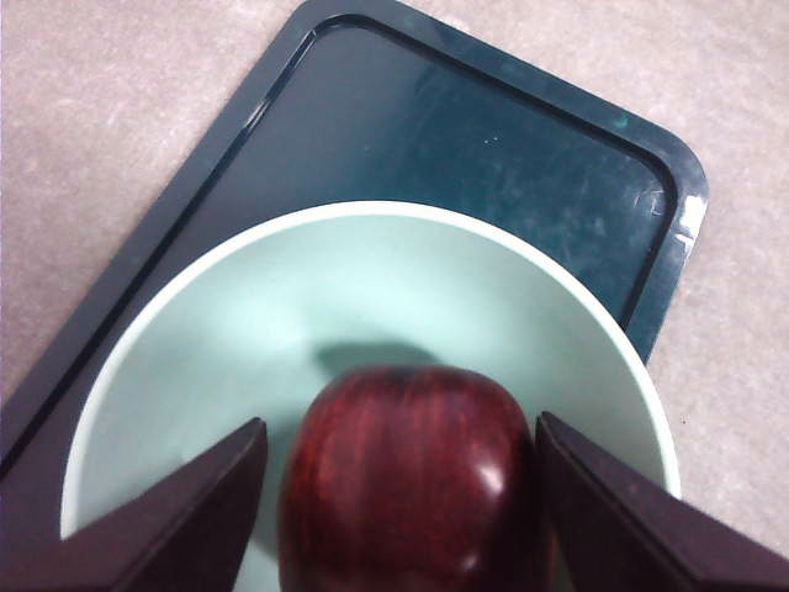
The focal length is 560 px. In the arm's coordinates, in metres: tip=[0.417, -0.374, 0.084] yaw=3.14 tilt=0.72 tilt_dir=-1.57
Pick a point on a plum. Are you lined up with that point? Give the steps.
Plum: pixel (412, 475)
Going straight down, the gripper lands at: (408, 431)
Error right in the image ≈ 0.001 m
Error up in the image ≈ -0.010 m
Image right, in the arm's axes = (cos(yaw), sin(yaw)) = (cos(3.14), sin(3.14)) = (-1.000, 0.002)
Image up, in the arm's axes = (-sin(yaw), cos(yaw)) = (-0.002, -1.000)
Move = error right * image right + error up * image up = 0.001 * (-1.000, 0.002) + (-0.010) * (-0.002, -1.000) = (-0.001, 0.010) m
Target = tip + move = (0.417, -0.374) + (-0.001, 0.010) = (0.416, -0.364) m
Distance to move = sqrt((-0.001)^2 + 0.010^2) = 0.010 m
Lined up (within 0.02 m)? 0.010 < 0.02, so yes
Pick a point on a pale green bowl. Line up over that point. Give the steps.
Pale green bowl: pixel (371, 284)
Going straight down, the gripper lands at: (408, 431)
Error right in the image ≈ -0.010 m
Error up in the image ≈ 0.044 m
Image right, in the arm's axes = (cos(yaw), sin(yaw)) = (cos(3.14), sin(3.14)) = (-1.000, 0.002)
Image up, in the arm's axes = (-sin(yaw), cos(yaw)) = (-0.002, -1.000)
Move = error right * image right + error up * image up = -0.010 * (-1.000, 0.002) + 0.044 * (-0.002, -1.000) = (0.010, -0.044) m
Target = tip + move = (0.417, -0.374) + (0.010, -0.044) = (0.427, -0.418) m
Distance to move = sqrt(0.010^2 + (-0.044)^2) = 0.045 m
Lined up before moving (within 0.02 m)? 0.045 >= 0.02, so no
